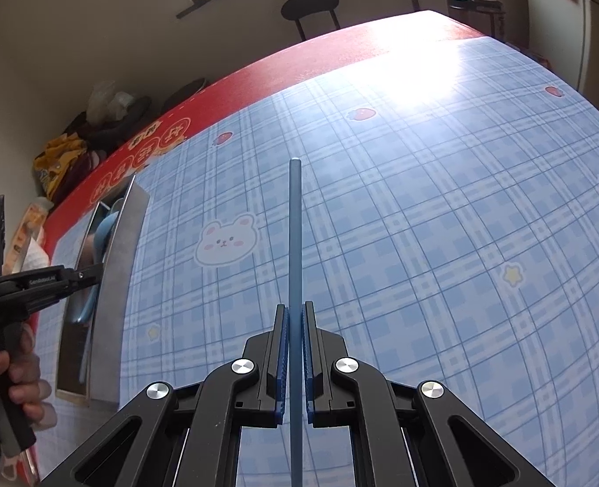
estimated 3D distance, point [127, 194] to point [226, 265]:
18 centimetres.
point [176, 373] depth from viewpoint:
18 centimetres.
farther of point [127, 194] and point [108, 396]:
Point [127, 194].
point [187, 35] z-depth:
84 centimetres.
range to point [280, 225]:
22 centimetres.
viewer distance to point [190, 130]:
39 centimetres.
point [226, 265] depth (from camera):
22 centimetres.
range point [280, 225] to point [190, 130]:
29 centimetres.
